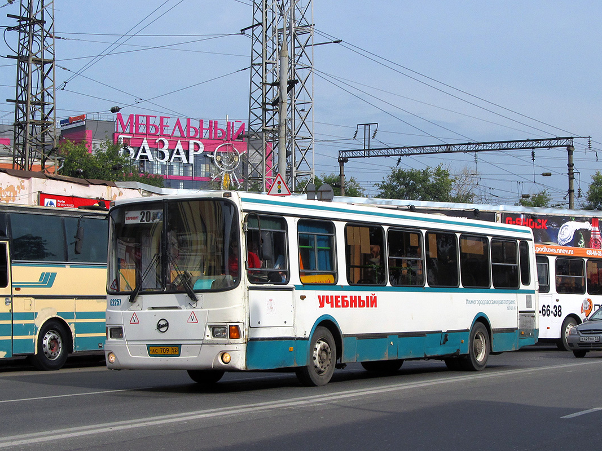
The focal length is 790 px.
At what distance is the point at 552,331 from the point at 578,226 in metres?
21.8

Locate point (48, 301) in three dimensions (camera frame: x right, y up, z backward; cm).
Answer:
(-523, -157, -1622)

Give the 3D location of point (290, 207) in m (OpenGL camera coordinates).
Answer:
(-0.15, 0.26, -11.51)

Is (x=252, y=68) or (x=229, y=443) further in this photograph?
(x=252, y=68)

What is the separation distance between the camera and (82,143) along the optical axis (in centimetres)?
7905

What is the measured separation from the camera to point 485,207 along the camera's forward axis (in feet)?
139

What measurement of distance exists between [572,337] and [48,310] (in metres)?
13.5

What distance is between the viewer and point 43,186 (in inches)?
990

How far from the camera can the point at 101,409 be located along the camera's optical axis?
359 inches

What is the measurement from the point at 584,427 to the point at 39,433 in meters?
5.73

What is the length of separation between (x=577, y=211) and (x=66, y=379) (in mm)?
37072

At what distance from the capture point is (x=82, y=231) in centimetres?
1360

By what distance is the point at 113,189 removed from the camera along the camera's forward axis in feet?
90.9

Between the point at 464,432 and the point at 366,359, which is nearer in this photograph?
the point at 464,432

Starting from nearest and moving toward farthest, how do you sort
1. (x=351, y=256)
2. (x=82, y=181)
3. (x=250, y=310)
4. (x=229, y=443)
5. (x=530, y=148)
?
(x=229, y=443), (x=250, y=310), (x=351, y=256), (x=82, y=181), (x=530, y=148)

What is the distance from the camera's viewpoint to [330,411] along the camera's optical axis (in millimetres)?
9133

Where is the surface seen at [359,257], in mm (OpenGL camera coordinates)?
(936, -523, -12730)

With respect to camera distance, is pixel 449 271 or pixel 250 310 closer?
pixel 250 310

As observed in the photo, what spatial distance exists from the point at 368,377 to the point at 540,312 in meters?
11.5

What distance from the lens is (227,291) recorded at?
1027cm

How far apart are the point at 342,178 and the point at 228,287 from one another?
153ft

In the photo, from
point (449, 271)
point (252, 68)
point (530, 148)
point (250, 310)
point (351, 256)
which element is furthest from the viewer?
point (530, 148)

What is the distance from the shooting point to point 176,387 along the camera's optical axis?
12.1 m
